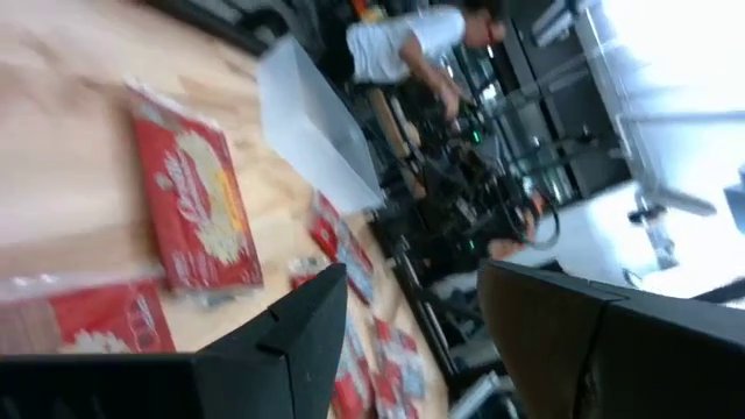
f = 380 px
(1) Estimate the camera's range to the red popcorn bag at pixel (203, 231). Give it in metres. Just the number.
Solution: 0.293
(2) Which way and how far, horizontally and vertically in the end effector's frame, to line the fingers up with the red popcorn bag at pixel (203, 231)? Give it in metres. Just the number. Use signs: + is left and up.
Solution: (0.146, -0.057)
